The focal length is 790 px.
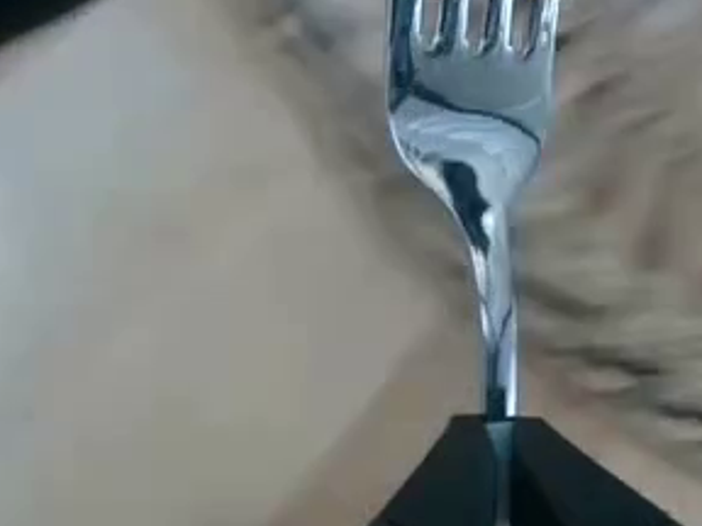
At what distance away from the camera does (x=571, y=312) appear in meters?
0.172

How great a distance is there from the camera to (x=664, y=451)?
0.172m

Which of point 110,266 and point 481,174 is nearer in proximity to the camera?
point 481,174

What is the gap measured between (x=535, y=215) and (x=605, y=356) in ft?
0.117

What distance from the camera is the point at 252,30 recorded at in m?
0.166

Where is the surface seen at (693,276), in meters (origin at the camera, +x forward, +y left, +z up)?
(0.181, -0.082, -0.003)

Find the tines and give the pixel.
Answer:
(493, 20)

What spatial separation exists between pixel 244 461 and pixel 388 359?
0.035 metres

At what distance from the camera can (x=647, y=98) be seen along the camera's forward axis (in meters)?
0.187

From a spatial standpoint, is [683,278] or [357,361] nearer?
[357,361]

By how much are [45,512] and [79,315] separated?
0.034m

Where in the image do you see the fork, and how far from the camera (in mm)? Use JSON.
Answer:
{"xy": [471, 122], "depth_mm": 122}

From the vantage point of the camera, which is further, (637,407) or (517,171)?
(637,407)

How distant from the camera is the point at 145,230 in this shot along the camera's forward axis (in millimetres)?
151

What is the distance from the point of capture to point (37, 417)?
0.139m

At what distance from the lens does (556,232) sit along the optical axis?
0.172 meters

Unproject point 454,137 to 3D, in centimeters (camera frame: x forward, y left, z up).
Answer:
(12.2, -1.6, 1.9)

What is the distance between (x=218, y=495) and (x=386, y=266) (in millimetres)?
56

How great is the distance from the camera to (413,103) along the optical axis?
0.408ft
